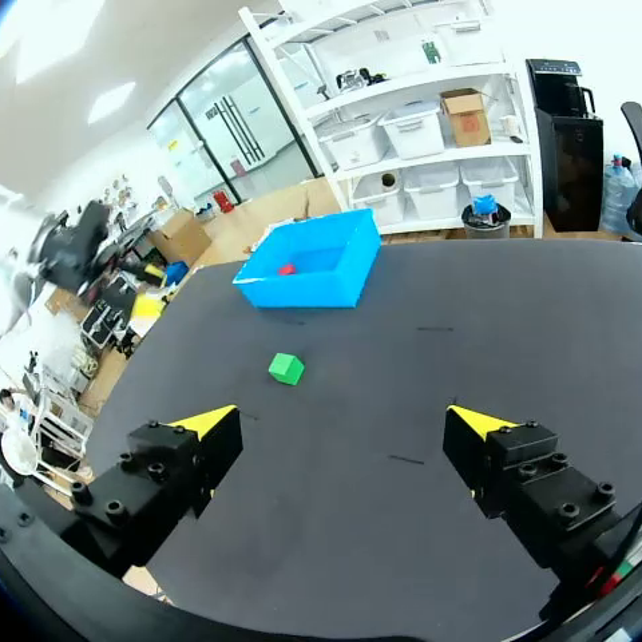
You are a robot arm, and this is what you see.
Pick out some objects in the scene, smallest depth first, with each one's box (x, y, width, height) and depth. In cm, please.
green cube: [269, 353, 36, 32]; 34.5 cm
blue box: [233, 209, 148, 99]; 52.9 cm
cardboard box: [440, 88, 51, 59]; 94.2 cm
white plastic storage bin: [379, 102, 65, 57]; 108.2 cm
white plastic storage bin: [318, 115, 71, 55]; 124.2 cm
white plastic storage bin: [460, 156, 59, 57]; 125.1 cm
white metal shelf: [333, 140, 198, 41]; 126.9 cm
white plastic storage bin: [404, 163, 56, 56]; 135.6 cm
white plastic storage bin: [352, 173, 53, 54]; 153.0 cm
cardboard box: [147, 209, 64, 57]; 283.7 cm

